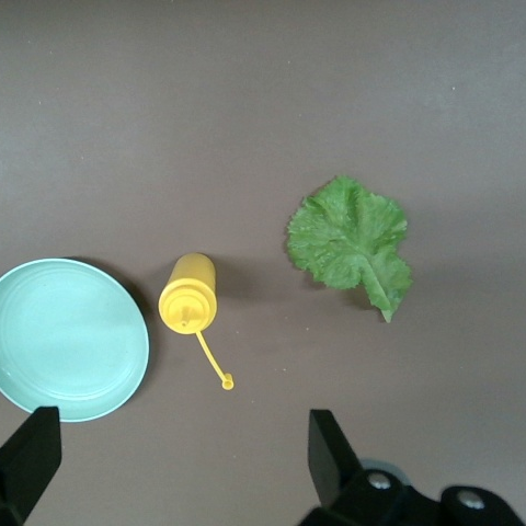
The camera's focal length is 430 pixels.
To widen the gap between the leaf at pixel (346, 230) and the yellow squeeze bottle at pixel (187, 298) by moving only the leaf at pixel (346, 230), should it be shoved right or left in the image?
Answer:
right
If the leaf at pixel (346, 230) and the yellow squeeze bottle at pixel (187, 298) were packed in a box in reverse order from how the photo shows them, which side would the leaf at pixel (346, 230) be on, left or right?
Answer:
left
